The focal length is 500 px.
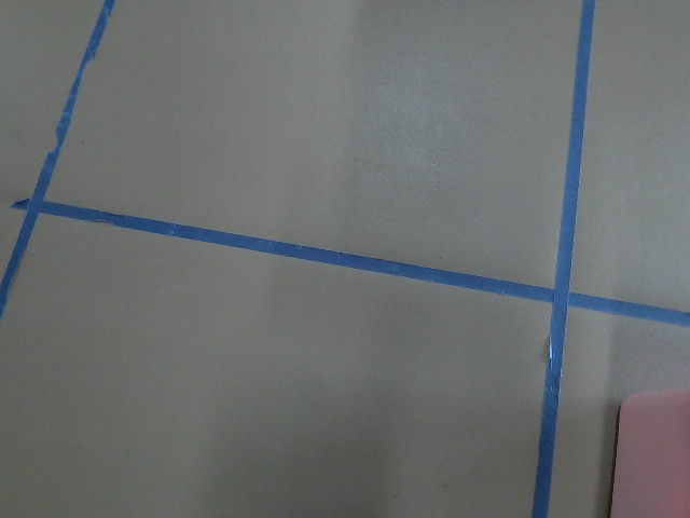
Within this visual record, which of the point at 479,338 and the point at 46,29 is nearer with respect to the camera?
the point at 479,338

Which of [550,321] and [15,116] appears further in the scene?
[15,116]

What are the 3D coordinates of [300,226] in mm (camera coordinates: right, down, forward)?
(-34, -23, 371)

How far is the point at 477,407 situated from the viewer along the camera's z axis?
336 mm

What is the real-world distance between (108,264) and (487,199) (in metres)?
0.29

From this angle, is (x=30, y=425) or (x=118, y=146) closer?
(x=30, y=425)

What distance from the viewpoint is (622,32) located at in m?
0.40

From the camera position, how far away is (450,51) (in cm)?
40.2

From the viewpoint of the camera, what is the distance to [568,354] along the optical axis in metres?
0.34

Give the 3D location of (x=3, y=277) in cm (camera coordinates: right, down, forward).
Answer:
(-25.5, 1.5, 37.0)

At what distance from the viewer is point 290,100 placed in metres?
0.40

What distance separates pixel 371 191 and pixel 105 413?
245 millimetres

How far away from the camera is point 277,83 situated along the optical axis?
401 millimetres

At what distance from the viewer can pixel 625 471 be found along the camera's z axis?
304mm

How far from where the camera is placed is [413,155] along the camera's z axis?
381 millimetres

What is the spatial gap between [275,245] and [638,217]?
0.874 feet

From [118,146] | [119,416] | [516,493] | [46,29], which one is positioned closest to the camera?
[516,493]

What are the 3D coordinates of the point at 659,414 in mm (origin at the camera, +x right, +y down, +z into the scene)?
(175, 88, 278)

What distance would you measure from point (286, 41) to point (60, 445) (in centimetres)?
34.6

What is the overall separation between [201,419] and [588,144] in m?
0.35

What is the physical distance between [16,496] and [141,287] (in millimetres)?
160

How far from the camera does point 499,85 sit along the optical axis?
1.288ft

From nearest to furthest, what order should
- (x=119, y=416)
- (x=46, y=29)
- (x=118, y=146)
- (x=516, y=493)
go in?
(x=516, y=493) → (x=119, y=416) → (x=118, y=146) → (x=46, y=29)
